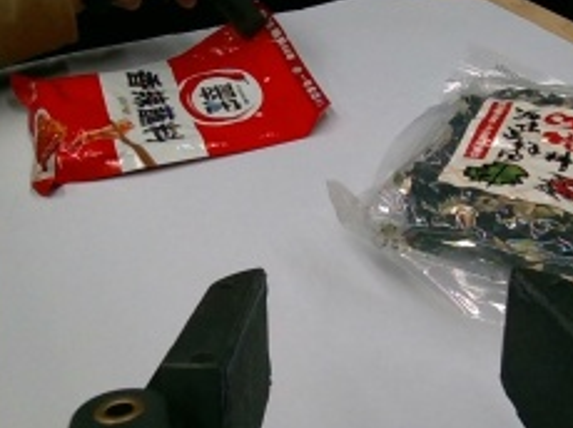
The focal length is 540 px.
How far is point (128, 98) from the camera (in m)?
0.407
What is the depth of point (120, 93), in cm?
41.1
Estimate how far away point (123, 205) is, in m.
0.342
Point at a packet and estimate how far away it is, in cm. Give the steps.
Location: (217, 103)
Edge pixels: (33, 134), (307, 70)
Size in pixels = √((307 − 33)² + (134 − 70)²) = 281 px
Actual size ≈ 20.2 cm
Depth = focal length × actual size / size in pixels = 540 × 20.2 / 281 = 38.8 cm
